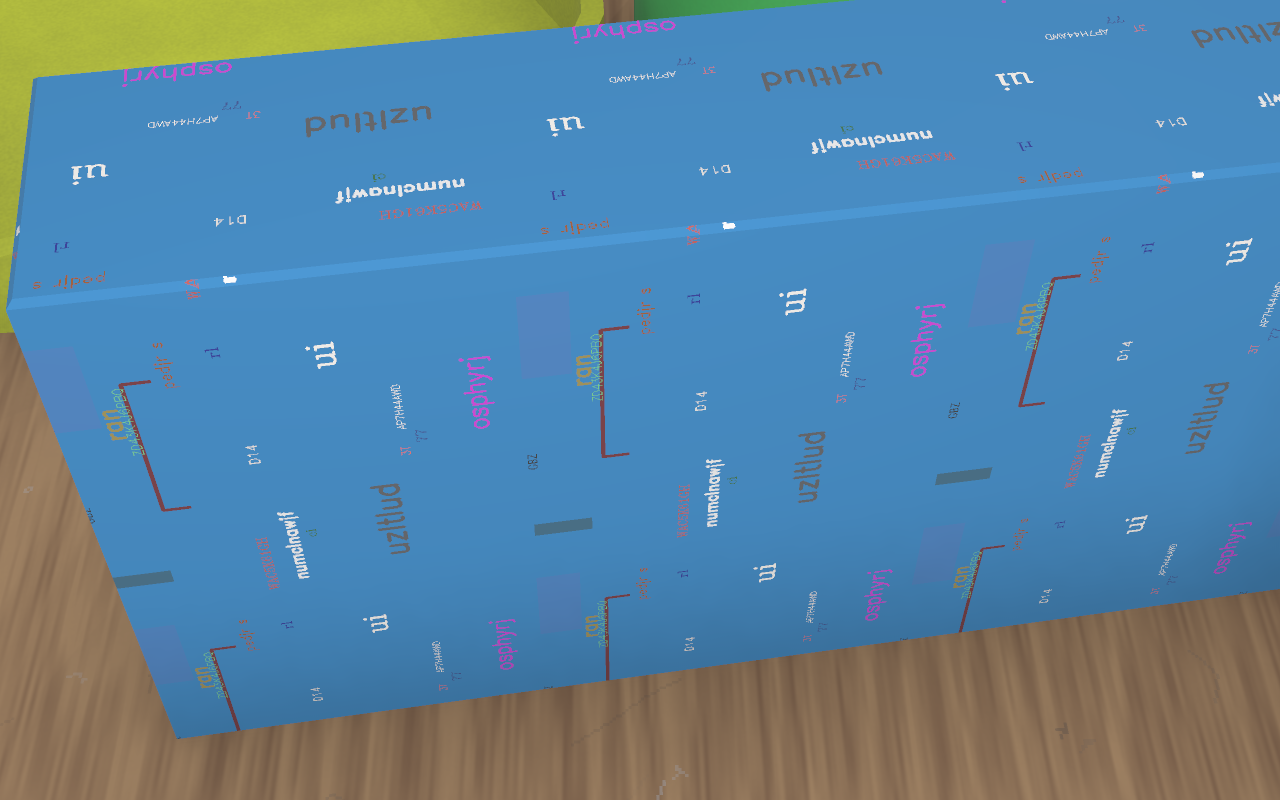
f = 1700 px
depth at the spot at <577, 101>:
20.2 centimeters.
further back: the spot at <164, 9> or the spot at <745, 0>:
The spot at <164, 9>.
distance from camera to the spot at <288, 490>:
20.9 centimeters.
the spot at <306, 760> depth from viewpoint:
24.6 centimeters.
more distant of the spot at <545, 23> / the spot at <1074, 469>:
The spot at <545, 23>.
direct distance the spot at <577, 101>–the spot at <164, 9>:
19.0 centimeters.
